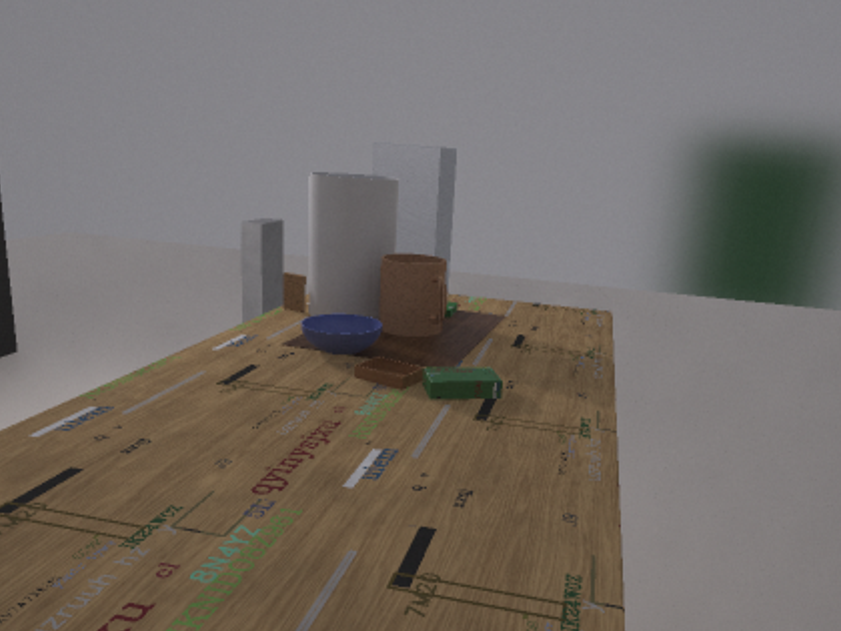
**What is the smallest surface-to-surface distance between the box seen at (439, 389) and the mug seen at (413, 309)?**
184 mm.

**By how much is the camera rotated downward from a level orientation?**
14 degrees.

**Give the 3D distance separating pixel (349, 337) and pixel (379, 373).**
91 mm.

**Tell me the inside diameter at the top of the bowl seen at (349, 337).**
99 mm.

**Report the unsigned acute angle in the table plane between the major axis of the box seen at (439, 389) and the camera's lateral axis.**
9 degrees.

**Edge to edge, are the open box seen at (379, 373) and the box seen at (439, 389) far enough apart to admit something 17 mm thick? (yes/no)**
No.

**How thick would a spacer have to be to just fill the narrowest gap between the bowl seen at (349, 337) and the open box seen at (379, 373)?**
38 mm.

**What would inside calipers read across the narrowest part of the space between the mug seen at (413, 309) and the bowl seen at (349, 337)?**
54 mm.

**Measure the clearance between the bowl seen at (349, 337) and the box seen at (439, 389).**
113 mm.

